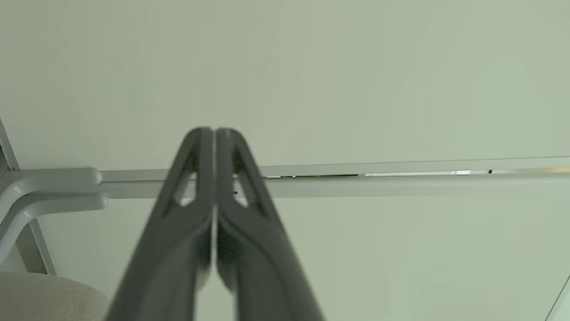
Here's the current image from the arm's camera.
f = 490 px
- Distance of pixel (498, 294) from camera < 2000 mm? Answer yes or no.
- Yes
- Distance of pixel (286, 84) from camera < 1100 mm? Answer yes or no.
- Yes
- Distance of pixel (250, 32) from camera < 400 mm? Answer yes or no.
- No
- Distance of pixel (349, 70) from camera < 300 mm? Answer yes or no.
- No
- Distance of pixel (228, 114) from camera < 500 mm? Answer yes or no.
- No
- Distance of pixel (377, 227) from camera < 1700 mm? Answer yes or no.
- Yes
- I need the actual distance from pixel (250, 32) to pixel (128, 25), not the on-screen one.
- 190 mm
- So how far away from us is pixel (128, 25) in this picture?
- 717 mm
